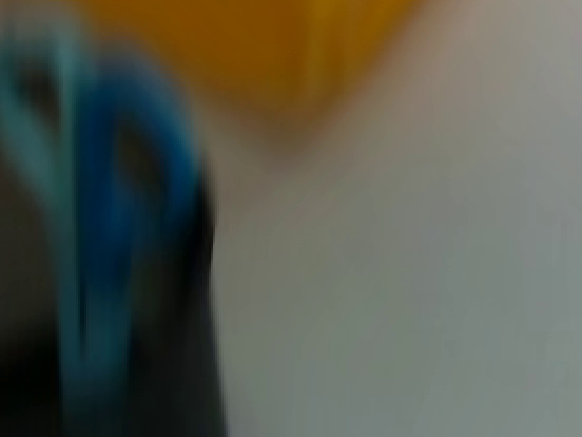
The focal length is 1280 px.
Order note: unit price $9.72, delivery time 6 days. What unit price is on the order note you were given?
$9.72
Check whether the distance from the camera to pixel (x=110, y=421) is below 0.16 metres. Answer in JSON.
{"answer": false}
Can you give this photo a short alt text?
Blurry close-up of blue loops, a dark container and an orange shape
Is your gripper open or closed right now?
Can't tell, it isn't clearly visible
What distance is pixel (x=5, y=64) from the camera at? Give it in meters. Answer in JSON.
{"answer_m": 0.263}
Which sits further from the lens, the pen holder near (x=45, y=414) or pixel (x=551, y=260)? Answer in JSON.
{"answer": "pixel (x=551, y=260)"}
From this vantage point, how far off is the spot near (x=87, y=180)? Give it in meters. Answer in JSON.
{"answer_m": 0.242}
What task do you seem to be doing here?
It's too blurry to tell what the task is.
